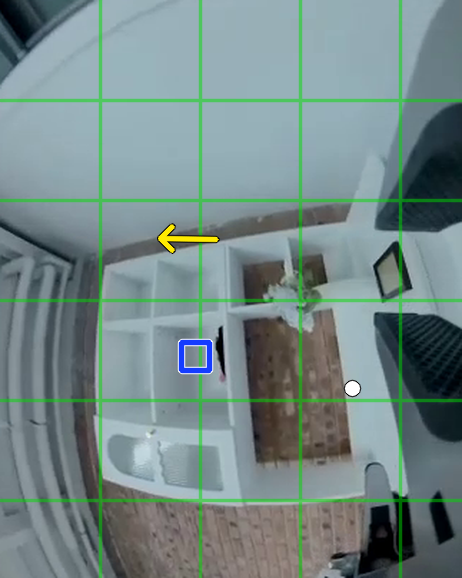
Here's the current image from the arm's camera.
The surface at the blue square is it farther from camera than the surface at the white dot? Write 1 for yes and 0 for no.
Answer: 1
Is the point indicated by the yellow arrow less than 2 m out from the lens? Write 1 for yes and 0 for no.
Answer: 1
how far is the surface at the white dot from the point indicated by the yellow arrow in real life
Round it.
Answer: 1.4 m or so.
